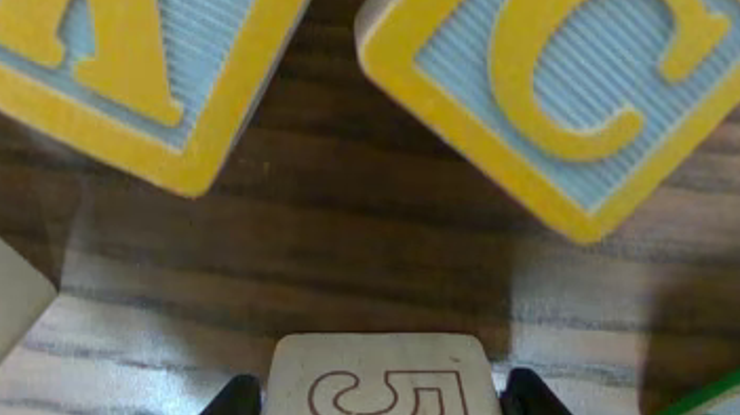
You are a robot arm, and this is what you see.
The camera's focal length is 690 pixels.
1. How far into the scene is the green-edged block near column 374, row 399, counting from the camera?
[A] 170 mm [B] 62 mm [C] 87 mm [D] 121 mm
C
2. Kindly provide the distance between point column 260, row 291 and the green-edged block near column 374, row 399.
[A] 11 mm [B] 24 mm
B
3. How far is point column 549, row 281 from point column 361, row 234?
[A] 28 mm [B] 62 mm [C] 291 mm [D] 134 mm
A
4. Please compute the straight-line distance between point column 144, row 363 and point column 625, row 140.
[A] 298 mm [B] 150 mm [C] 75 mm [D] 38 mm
C
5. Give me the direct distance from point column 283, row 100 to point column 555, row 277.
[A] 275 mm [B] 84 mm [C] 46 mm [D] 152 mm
C
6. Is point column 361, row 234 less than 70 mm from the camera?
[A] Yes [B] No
B
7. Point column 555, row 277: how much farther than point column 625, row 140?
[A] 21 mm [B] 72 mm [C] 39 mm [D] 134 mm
C
